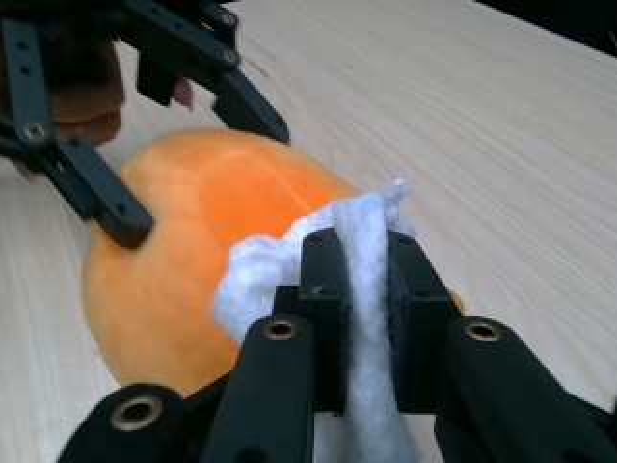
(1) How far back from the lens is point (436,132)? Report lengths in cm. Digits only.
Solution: 34.2
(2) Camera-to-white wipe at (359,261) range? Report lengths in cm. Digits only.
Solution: 9.1
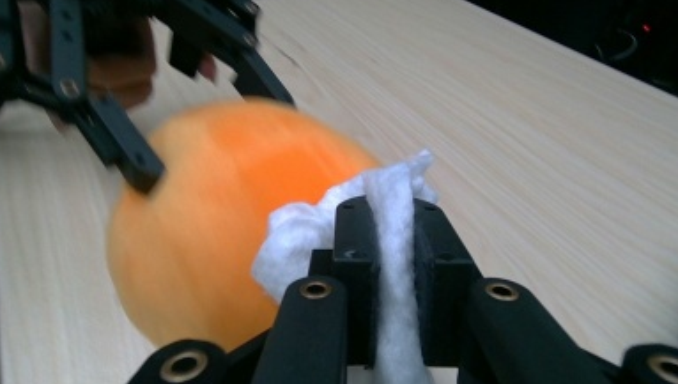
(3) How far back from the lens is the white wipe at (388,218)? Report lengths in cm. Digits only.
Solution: 9.1
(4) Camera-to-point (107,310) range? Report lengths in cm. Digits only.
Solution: 19.9
